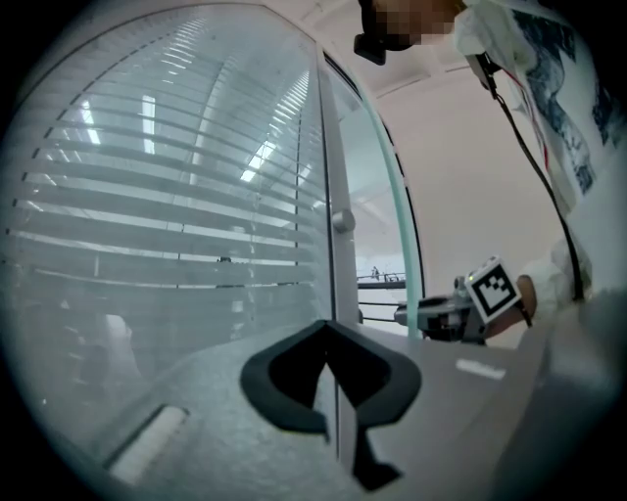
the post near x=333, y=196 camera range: 18.2 cm
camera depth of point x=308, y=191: 16.4 cm
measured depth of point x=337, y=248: 17.0 cm
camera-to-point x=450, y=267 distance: 81.9 cm
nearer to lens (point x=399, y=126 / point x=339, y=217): point x=339, y=217
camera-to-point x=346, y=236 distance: 18.6 cm
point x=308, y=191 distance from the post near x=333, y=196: 3.6 cm
